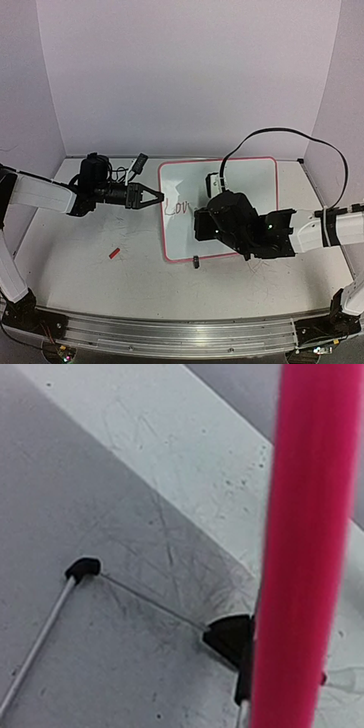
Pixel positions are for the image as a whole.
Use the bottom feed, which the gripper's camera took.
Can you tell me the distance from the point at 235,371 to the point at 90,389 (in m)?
0.246

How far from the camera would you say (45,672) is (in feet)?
0.980

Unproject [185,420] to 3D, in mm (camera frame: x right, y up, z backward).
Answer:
(3, 130, -582)

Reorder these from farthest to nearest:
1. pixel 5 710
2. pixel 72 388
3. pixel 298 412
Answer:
pixel 72 388, pixel 5 710, pixel 298 412

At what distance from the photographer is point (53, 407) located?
0.457 m

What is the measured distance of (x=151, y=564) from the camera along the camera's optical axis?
408 mm

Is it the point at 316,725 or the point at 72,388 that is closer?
the point at 316,725

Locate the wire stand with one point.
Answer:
(34, 651)

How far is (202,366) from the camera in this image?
2.302 feet

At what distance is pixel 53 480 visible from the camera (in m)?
0.402

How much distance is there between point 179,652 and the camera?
0.369 metres

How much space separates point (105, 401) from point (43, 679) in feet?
0.977

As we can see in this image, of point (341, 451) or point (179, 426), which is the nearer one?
point (341, 451)

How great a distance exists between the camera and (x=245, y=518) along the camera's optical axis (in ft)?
1.732

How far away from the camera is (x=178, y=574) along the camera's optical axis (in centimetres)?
42.0

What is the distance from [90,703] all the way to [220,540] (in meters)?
0.218

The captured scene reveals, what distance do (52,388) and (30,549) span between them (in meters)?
0.189

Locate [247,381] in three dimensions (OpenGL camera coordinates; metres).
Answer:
(0.079, 0.208, -0.689)
